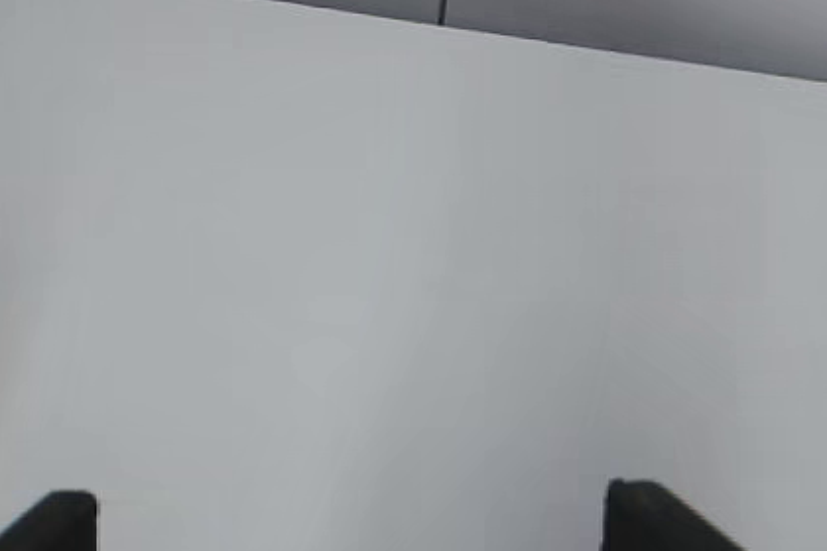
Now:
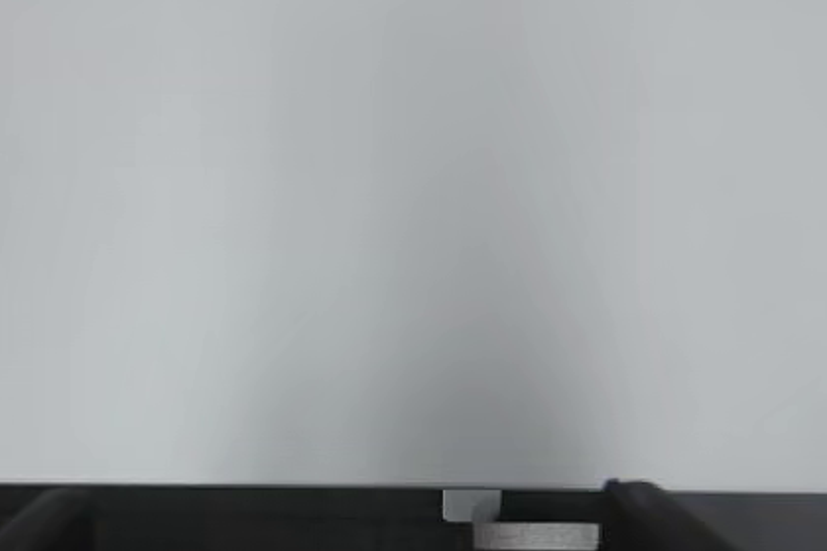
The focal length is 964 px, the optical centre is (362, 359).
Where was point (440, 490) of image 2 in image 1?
out of view
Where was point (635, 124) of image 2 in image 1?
out of view
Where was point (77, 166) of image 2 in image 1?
out of view
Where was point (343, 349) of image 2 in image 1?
out of view
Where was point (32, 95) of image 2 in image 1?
out of view
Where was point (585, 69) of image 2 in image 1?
out of view
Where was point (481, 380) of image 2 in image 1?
out of view
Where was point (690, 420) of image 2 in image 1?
out of view
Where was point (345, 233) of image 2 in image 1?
out of view
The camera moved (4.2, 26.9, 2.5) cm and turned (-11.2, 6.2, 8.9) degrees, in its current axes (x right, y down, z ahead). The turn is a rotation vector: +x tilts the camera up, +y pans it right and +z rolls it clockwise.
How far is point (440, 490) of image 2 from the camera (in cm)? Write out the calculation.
In image 1: out of view, so can't triangulate
Depth ≈ 32.8 cm
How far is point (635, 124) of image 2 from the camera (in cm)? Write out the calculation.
In image 1: out of view, so can't triangulate
Depth ≈ 34.5 cm
